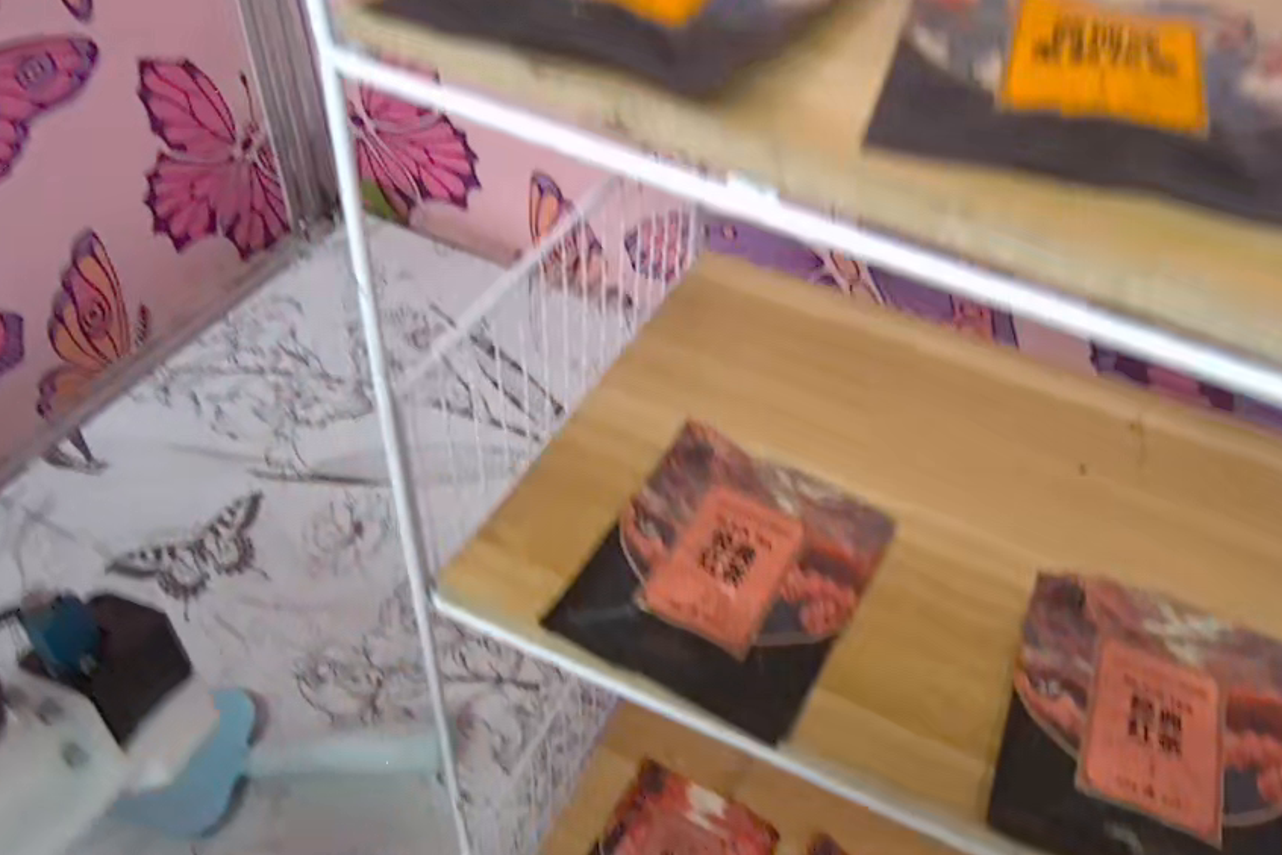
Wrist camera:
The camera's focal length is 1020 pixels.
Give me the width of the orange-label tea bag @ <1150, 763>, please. The orange-label tea bag @ <1150, 763> is roughly 38 millimetres across.
